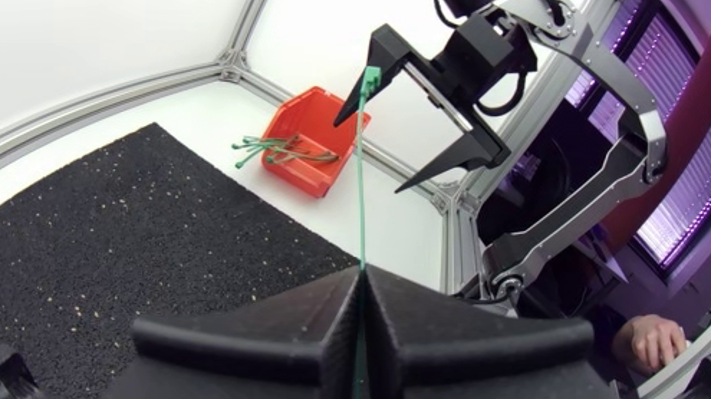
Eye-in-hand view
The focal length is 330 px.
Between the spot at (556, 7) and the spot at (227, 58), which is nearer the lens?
spot at (556, 7)
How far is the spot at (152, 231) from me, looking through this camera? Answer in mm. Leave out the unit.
346
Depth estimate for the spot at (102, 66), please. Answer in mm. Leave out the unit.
414
